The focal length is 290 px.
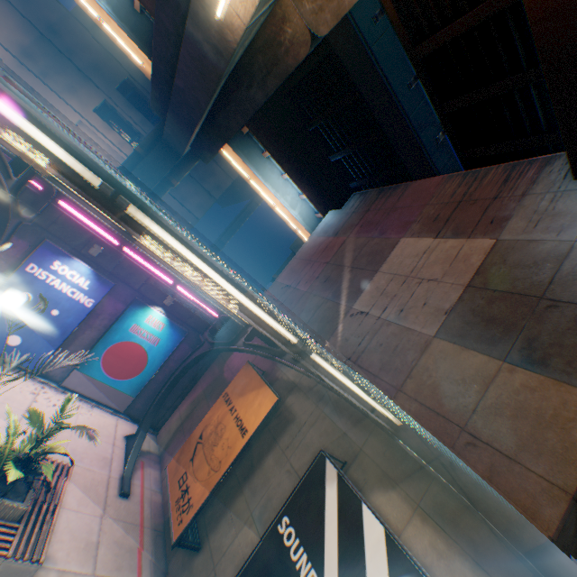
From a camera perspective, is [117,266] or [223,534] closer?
[223,534]

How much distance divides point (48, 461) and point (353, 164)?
15.4 metres

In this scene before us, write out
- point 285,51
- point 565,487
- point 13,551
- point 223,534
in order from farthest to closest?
point 285,51 > point 223,534 > point 13,551 > point 565,487

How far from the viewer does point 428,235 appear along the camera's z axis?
901 cm

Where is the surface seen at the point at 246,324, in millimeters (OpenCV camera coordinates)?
(-1451, 1232, 9984)

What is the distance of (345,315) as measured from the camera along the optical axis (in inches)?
368

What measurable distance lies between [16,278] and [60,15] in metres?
28.7

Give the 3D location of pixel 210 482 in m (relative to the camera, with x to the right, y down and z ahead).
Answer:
(-2.04, 5.08, 7.54)

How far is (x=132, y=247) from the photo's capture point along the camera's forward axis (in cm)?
1073

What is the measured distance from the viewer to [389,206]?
1168 centimetres

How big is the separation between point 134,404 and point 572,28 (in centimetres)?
1676

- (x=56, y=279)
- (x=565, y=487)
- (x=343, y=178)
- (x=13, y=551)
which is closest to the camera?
(x=565, y=487)

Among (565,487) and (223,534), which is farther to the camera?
(223,534)

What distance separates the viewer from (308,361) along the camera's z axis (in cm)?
342

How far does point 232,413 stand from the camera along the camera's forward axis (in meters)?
8.78

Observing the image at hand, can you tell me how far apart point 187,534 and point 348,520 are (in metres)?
5.44

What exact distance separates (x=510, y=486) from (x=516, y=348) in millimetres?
2340

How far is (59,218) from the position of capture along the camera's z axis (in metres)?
10.4

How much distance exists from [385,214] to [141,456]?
1348 cm

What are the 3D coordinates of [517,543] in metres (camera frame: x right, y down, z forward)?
(2.33, 2.59, 2.94)

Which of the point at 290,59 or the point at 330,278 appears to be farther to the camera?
the point at 330,278

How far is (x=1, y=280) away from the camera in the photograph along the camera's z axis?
998 centimetres

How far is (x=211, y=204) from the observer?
32375mm
